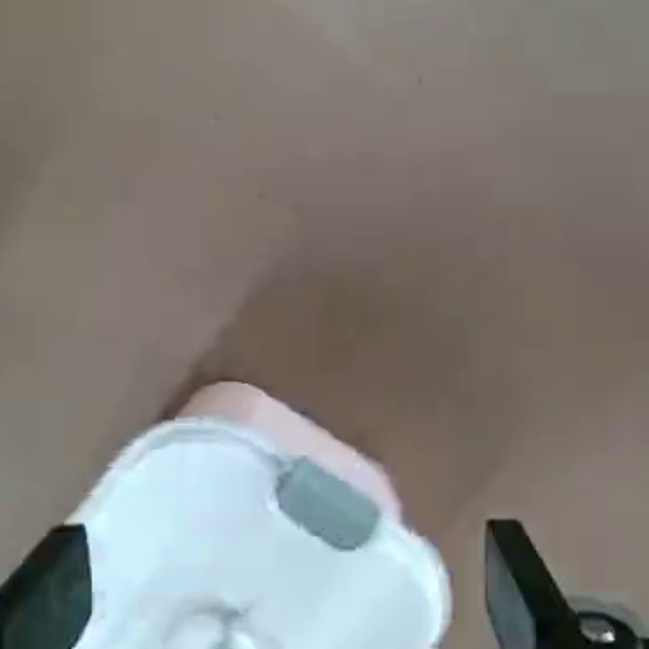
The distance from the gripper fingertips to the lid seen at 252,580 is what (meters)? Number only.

0.289

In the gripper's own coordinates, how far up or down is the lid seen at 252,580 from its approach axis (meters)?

0.154 down

